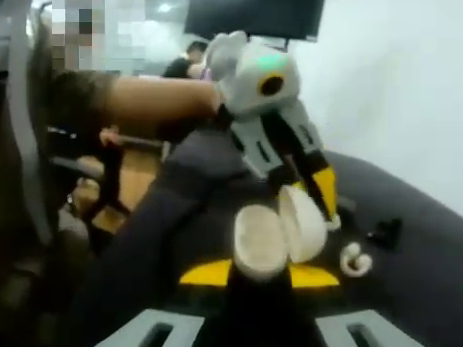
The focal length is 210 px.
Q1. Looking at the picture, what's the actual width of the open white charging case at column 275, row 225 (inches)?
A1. around 2.0 inches

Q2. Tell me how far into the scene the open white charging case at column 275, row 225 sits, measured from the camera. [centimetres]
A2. around 12.6 centimetres

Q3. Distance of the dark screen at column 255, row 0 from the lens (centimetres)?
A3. around 63.9 centimetres

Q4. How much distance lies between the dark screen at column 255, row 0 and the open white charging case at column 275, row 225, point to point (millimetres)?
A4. around 852 millimetres

